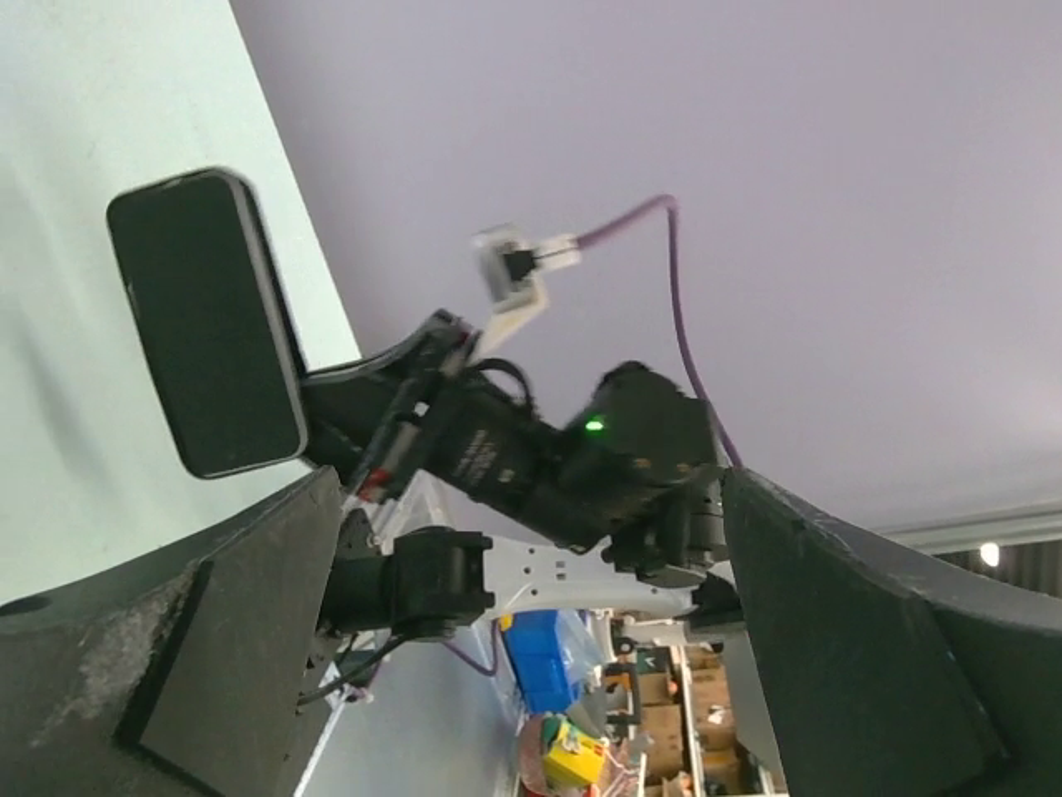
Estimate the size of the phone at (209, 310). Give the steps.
Real span: about 14.5 cm
Endpoints: (171, 178), (254, 467)
Span in pixels = sqrt((254 - 171)^2 + (467 - 178)^2) = 301 px
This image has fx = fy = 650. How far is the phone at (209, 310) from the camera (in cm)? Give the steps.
Depth = focal length * real span / span in pixels = 650 * 14.5 / 301 = 31.3 cm
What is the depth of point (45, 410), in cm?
35.0
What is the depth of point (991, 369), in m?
0.737
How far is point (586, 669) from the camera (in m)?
1.135
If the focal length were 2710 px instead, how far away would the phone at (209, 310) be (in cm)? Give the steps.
Depth = focal length * real span / span in pixels = 2710 * 14.5 / 301 = 130.5 cm
